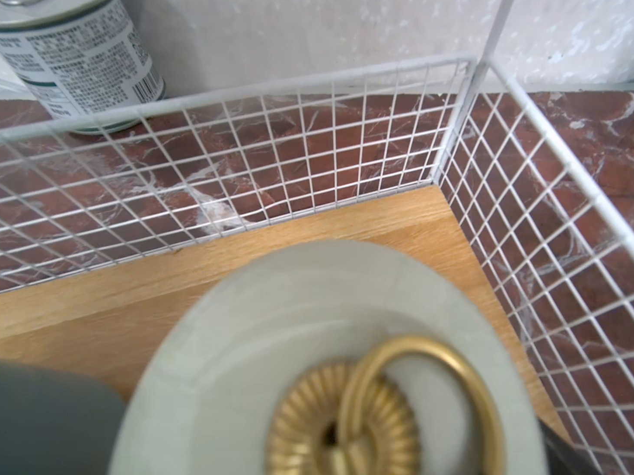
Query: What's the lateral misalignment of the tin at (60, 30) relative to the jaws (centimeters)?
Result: Left 15.8 centimeters.
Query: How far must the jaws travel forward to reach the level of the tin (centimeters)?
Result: Approximately 12.0 centimeters.
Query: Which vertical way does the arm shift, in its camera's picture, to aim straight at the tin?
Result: Up.
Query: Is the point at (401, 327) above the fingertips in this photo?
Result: Yes.
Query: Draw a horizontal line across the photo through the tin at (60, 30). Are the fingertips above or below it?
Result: Below.
